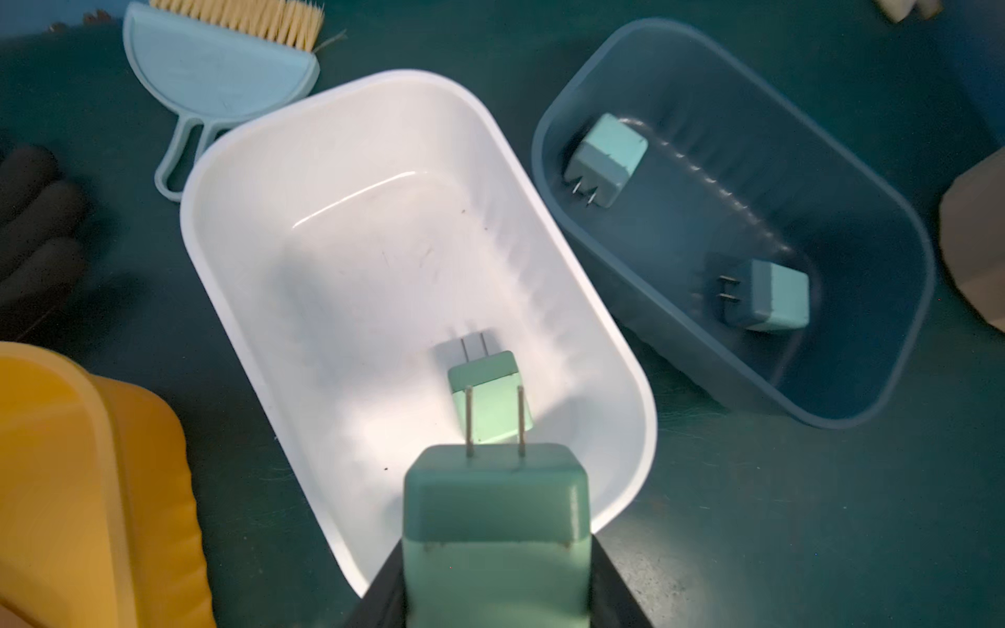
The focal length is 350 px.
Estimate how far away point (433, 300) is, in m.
0.229
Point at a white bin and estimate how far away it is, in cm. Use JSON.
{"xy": [375, 240], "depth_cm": 23.0}
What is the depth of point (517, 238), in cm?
20.6
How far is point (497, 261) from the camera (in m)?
0.236
